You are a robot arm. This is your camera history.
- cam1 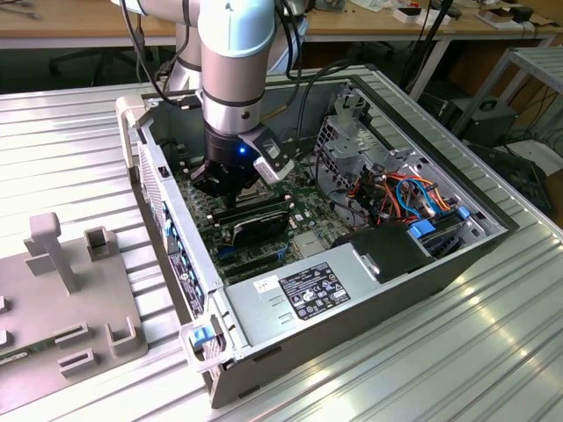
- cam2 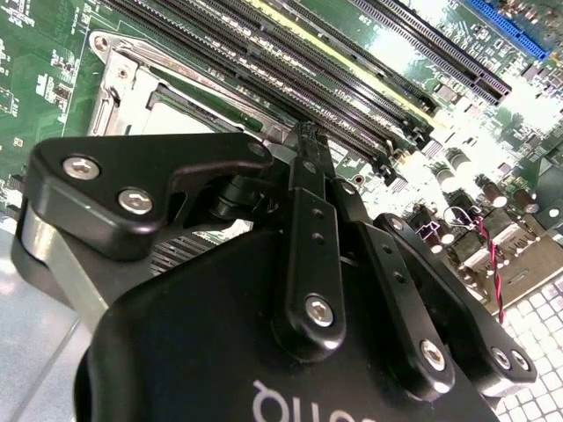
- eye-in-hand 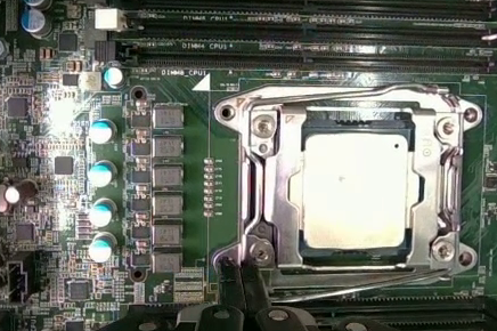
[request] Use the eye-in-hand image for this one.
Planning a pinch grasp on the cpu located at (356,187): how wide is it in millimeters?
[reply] 40mm
